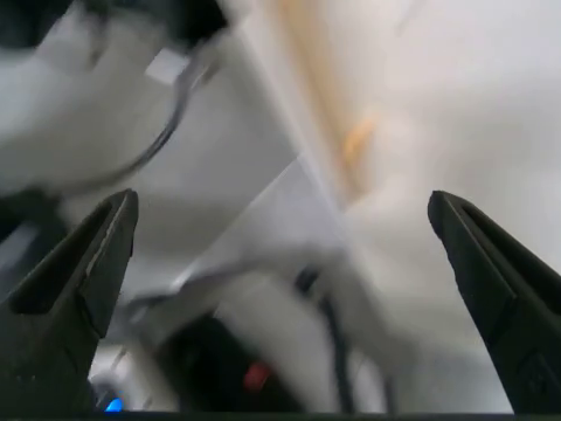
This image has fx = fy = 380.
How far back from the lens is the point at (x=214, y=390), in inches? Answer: It's 30.3 inches away.
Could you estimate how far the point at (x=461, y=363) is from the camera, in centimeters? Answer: Depth: 64.6 centimeters.
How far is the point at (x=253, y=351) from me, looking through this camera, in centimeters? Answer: Maybe 78.9 centimeters.
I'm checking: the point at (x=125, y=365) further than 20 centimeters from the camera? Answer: yes
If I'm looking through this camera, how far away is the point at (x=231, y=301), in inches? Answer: 32.6 inches, roughly.
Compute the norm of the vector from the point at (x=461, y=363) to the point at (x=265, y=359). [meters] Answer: Just about 0.358 meters.
